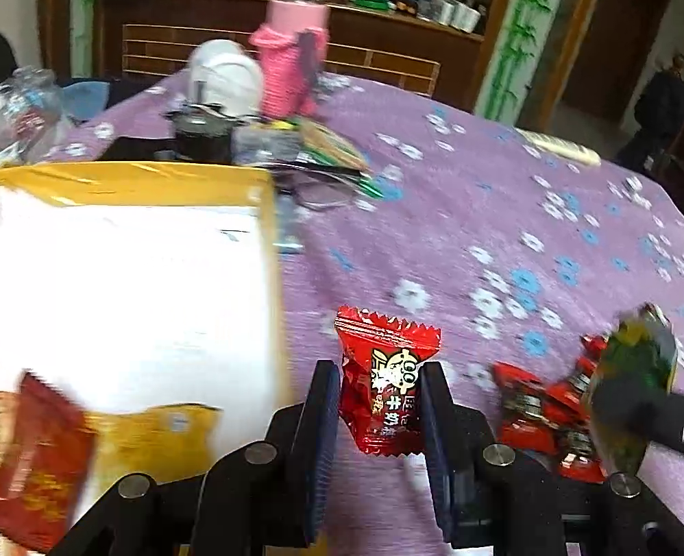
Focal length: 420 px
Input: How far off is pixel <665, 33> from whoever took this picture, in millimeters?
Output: I'd say 3117 millimeters.
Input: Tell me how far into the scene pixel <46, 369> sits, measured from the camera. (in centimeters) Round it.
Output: 19 centimeters from the camera.
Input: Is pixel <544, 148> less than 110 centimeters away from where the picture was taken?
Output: yes
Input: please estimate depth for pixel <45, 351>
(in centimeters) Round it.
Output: About 20 centimeters.
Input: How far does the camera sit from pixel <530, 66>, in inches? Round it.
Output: Roughly 46 inches.
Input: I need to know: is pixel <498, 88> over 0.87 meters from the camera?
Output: yes
